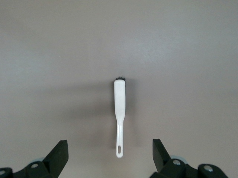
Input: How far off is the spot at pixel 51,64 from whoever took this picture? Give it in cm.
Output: approximately 55.1 cm
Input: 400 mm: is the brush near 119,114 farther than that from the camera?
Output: yes
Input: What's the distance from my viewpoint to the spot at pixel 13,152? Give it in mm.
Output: approximately 630 mm
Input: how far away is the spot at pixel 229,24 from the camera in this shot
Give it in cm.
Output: approximately 48.9 cm
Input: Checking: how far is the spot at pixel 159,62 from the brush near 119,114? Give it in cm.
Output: approximately 24.2 cm
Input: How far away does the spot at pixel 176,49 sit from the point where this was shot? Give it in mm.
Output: approximately 514 mm
